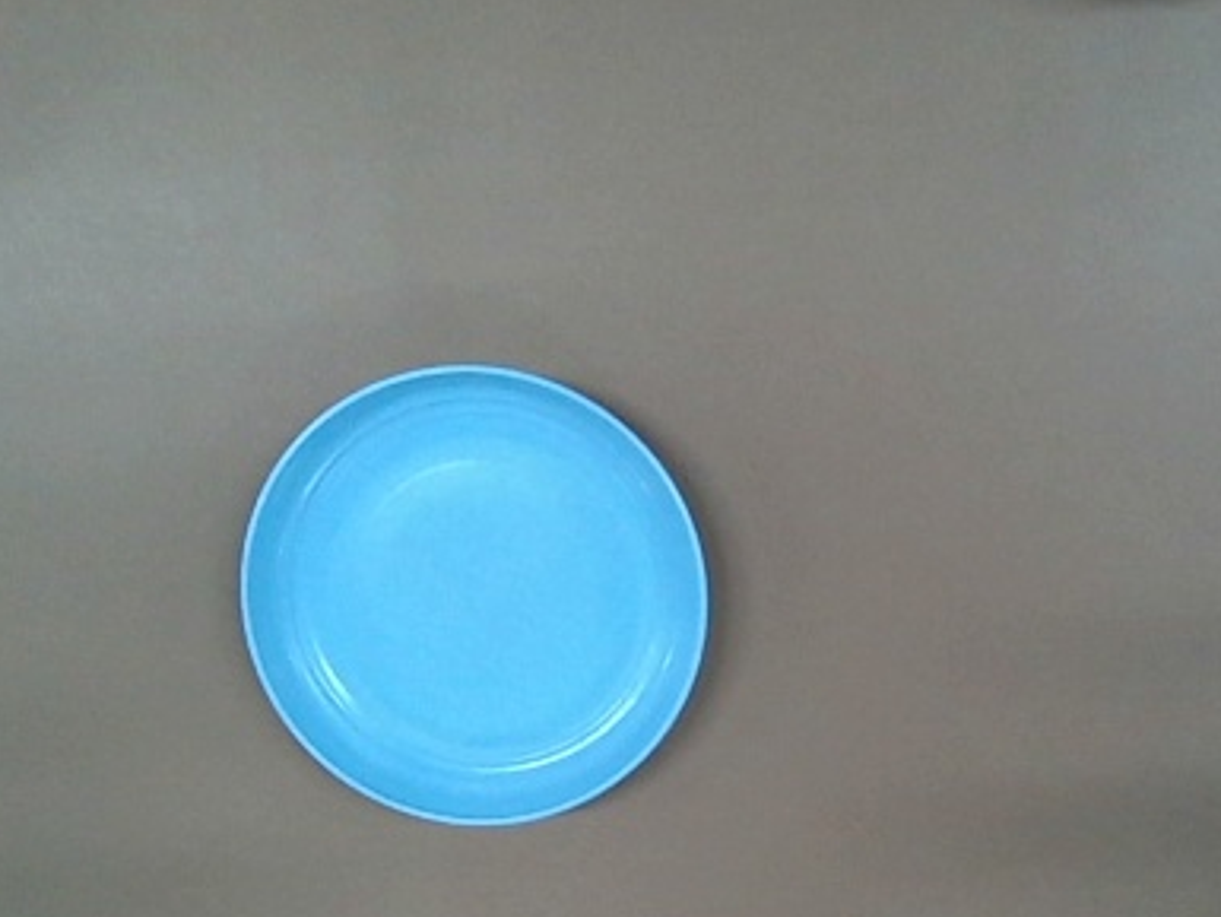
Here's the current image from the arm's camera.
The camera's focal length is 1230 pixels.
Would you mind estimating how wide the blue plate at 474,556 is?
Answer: 200 mm, roughly.
